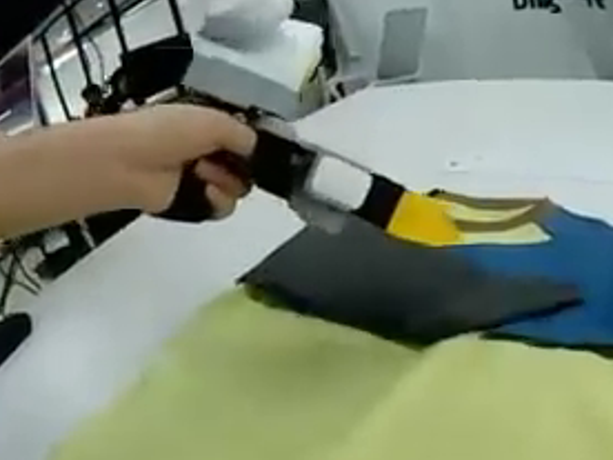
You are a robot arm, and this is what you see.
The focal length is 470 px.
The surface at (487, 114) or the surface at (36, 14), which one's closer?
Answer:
the surface at (487, 114)
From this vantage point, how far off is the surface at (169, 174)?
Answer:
24.8 cm
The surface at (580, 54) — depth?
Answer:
213.4 cm
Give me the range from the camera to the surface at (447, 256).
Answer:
38.0 cm
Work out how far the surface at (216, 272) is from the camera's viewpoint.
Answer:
48.6 cm
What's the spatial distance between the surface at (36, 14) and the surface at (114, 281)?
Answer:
597.9 cm
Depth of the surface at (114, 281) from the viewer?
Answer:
55.2 cm
